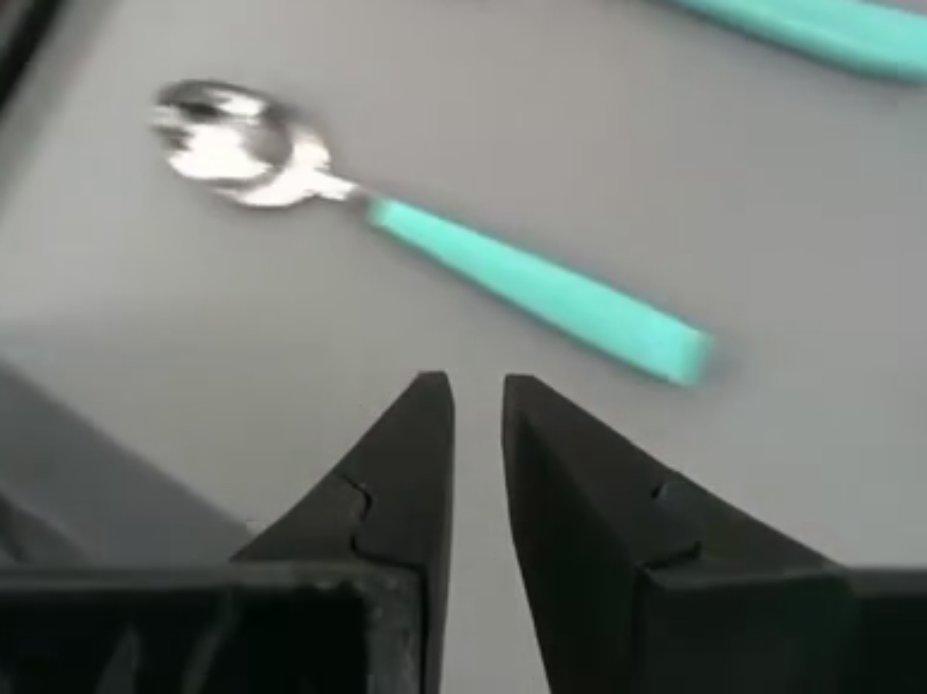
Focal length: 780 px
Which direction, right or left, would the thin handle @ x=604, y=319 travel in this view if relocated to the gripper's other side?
left
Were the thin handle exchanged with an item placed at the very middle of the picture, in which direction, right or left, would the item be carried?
right
